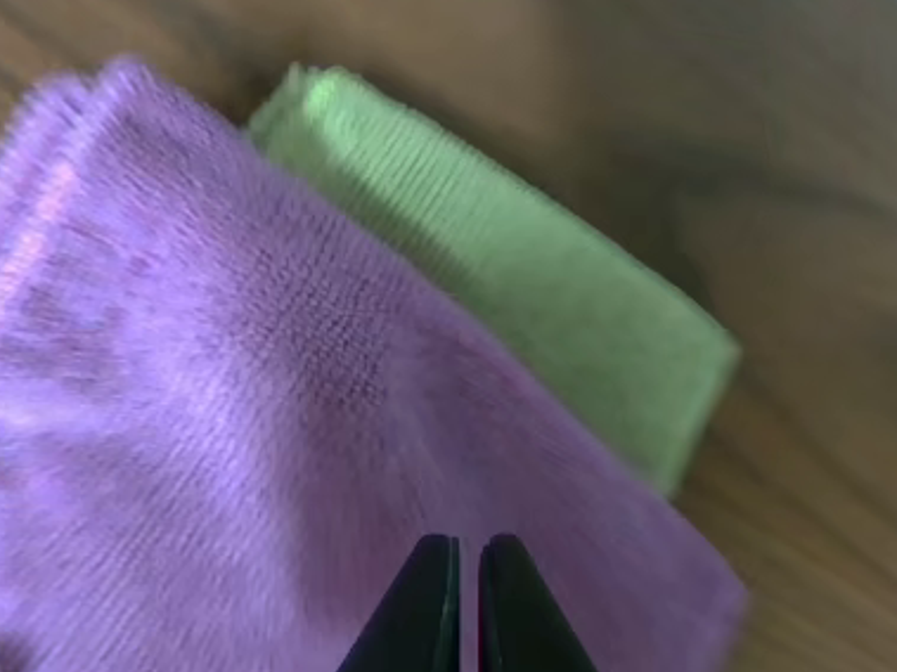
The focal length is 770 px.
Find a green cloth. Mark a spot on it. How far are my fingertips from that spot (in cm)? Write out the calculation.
Where the fingertips would meet: at (458, 574), depth ≈ 9.5 cm
Green cloth: at (597, 325), depth ≈ 17.0 cm
Ahead = object depth - fingertip depth = 17.0 - 9.5 = 7.5 cm
Right of the fingertips ≈ 3.0 cm
Down from the fingertips ≈ -2.9 cm
Distance = √(ahead² + right² + down²) = √(7.5² + 3.0² + (-2.9)²) = 8.6 cm
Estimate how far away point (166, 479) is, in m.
0.128
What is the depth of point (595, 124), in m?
0.201
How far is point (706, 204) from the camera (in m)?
0.206
